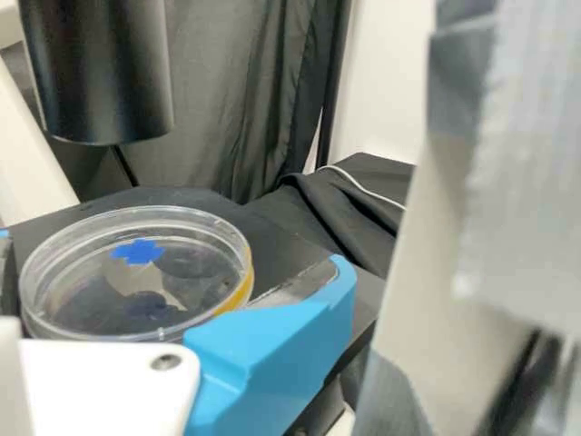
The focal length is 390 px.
1. depth of the surface at (27, 197)
[metres] Leave out the unit.
0.259
2. How far is the surface at (399, 203) from me, looking through this camera? [metres] Leave out the unit.
0.632
3. Estimate the distance that separates the surface at (368, 53) and the surface at (399, 203). [metres] Leave out the unit.
0.367
4. 2 meters — is the surface at (238, 30) closer than that to the camera? Return a boolean.
true
5. Could you check which is nearer to the camera, the surface at (368, 53) or the surface at (103, 101)?
surface at (103, 101)
6. What is the distance between the camera and the surface at (260, 181)? [metres] Leave out the unit.
1.004
